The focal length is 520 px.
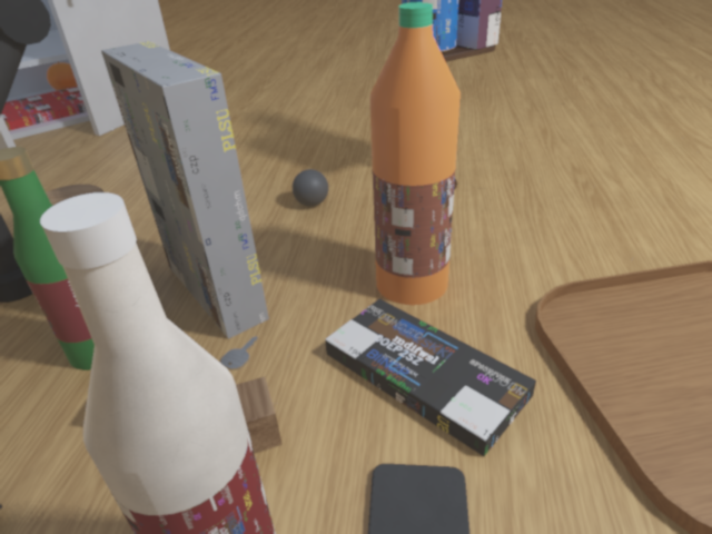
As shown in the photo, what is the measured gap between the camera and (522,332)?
1.863ft

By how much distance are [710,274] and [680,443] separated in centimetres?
27.5

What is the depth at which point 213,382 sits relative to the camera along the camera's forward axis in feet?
0.848

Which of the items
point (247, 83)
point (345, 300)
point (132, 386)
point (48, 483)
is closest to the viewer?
point (132, 386)

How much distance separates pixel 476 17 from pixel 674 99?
68.7 cm

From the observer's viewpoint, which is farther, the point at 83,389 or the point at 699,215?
the point at 699,215

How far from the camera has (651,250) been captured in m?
0.678

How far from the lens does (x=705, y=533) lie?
0.377 meters

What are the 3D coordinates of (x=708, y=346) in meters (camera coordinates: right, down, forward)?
(0.357, 0.081, 0.532)

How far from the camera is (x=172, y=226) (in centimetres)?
58.8

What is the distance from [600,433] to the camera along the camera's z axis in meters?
0.459

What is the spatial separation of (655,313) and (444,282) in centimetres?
23.2

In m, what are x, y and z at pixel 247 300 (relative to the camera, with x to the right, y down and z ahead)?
(-0.119, 0.037, 0.574)

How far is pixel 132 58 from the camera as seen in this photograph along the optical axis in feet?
1.654

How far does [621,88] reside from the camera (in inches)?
47.29

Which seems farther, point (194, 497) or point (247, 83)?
point (247, 83)

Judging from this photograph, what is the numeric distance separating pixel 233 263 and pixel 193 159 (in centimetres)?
12.0
